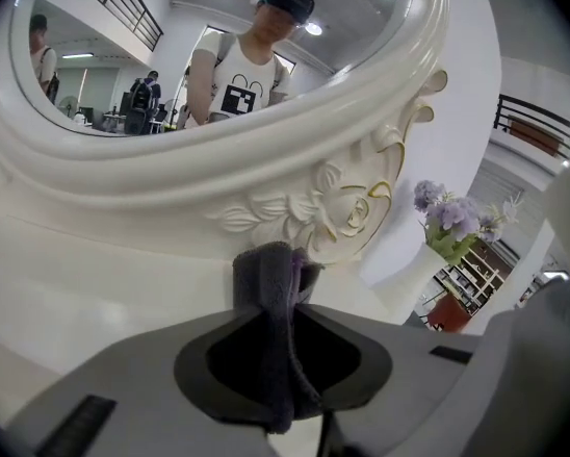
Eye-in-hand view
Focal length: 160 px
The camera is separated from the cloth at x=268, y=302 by 0.103 m.
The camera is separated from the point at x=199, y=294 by 0.123 m.
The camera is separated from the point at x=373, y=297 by 0.230 m.
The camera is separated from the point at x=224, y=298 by 0.131 m.
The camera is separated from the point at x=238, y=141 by 0.089 m.
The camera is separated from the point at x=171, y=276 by 0.120 m.
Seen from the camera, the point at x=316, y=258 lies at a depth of 0.204 m.
